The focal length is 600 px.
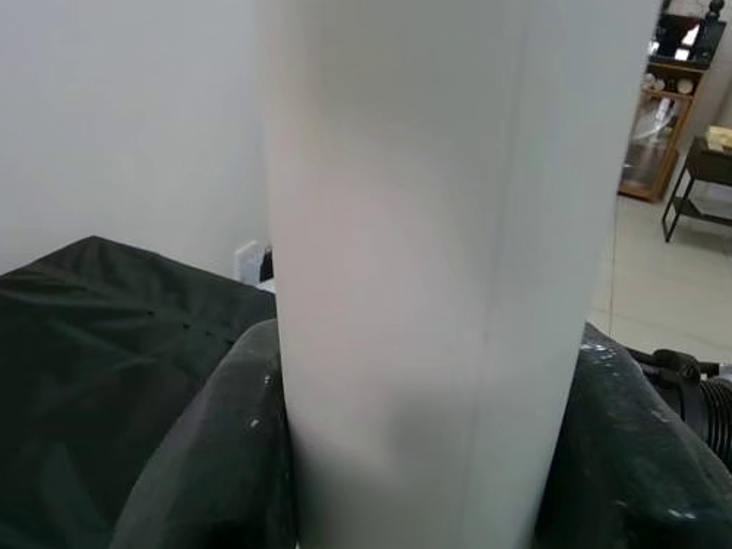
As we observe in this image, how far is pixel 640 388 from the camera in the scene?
6.8 centimetres

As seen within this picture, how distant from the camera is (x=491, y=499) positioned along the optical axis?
65 millimetres

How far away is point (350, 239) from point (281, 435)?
24mm

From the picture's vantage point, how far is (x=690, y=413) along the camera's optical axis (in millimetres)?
249

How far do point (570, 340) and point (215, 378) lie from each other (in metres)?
0.040

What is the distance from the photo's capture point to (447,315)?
0.056 meters

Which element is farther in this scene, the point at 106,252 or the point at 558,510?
the point at 106,252

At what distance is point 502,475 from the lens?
6.3 centimetres

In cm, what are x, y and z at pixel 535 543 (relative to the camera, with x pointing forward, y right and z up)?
(7.4, 2.1, -3.4)

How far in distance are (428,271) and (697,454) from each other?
0.033m

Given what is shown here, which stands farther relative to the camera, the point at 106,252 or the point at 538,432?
the point at 106,252

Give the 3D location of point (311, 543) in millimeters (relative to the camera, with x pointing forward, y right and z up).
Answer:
(73, -7, -33)

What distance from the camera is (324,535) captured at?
70mm

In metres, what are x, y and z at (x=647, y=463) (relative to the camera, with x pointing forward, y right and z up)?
(0.058, 0.028, -0.019)

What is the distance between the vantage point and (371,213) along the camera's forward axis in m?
0.056

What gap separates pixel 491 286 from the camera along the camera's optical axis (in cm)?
5.5

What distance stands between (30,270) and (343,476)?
2.280 feet

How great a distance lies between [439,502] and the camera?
0.209 feet
